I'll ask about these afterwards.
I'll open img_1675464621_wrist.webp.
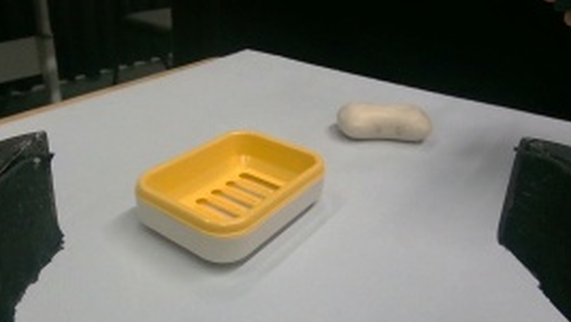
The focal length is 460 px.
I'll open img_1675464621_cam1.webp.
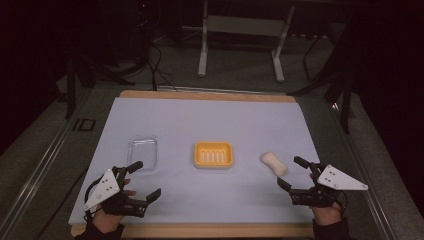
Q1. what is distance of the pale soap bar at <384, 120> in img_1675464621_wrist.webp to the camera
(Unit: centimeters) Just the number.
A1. 46.7

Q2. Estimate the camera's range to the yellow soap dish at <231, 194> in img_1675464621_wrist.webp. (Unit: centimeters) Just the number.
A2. 35.7

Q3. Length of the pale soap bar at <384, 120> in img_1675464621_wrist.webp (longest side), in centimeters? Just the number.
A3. 9.4

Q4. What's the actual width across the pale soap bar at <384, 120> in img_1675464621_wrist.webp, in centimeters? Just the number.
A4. 3.5

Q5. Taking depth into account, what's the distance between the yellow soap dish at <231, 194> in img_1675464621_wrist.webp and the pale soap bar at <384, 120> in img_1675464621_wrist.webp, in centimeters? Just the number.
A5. 19.9

